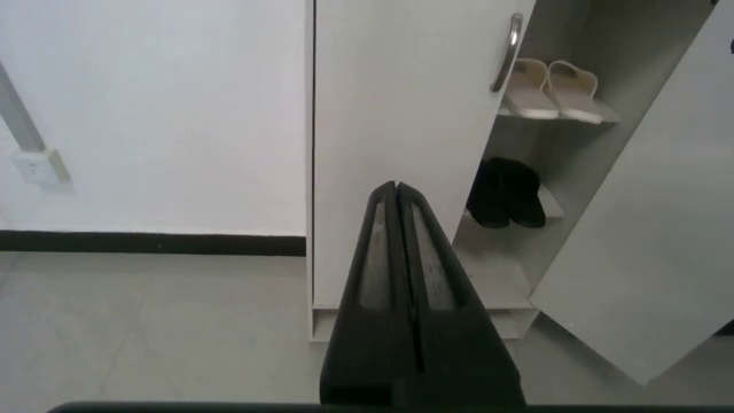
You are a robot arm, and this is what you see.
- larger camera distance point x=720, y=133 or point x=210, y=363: point x=210, y=363
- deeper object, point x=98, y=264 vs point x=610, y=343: point x=98, y=264
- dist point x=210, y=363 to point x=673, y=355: 95.3 cm
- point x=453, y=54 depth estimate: 47.4 cm
